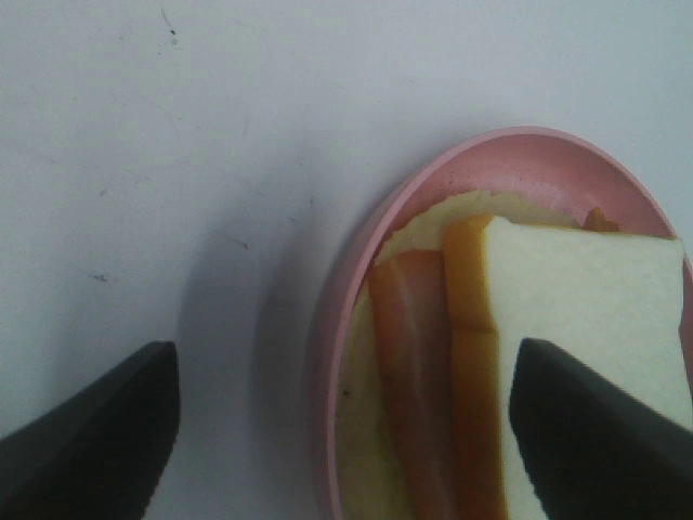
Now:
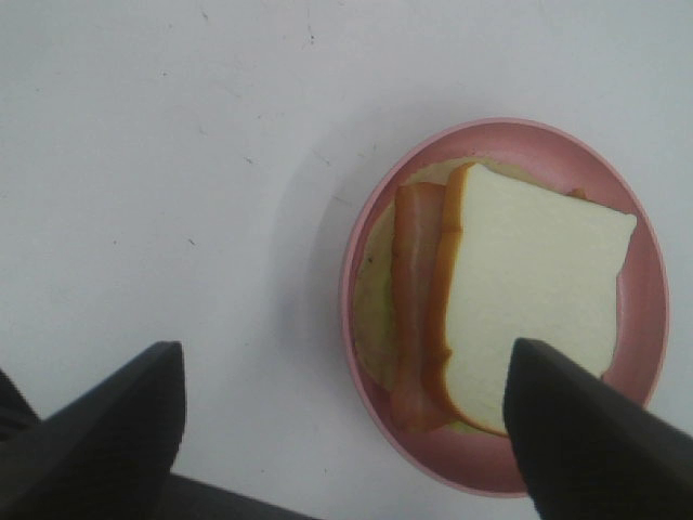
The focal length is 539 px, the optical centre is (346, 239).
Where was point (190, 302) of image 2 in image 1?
out of view
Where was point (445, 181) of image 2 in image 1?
[437, 243]
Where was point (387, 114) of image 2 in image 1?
[318, 144]
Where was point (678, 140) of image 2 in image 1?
[651, 112]
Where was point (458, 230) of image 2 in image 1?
[488, 330]
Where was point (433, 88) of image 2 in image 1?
[376, 91]
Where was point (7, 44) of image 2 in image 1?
out of view
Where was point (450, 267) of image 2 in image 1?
[491, 395]
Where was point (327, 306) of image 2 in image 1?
[289, 483]
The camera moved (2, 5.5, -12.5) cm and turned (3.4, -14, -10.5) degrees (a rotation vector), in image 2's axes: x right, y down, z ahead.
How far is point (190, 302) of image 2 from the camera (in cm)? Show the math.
Match in image 1: out of view, so can't triangulate
Depth: about 28.5 cm
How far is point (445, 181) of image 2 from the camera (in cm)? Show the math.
Match in image 1: (437, 243)
Lens distortion: small
Without the rotation = (437, 243) rotated by (-3.4, 14, 10.5) degrees = (576, 307)
Shift in x = 576 - 445 = 131 px
Pixels from centre = 576 - 346 = 230 px
Depth = (focal length * move right - pixels from centre * move ahead) / shift = (539 * 2 - 230 * (-12.5)) / 131 = (1078 - (-2875)) / 131 = 3953 / 131 = 30.2 cm
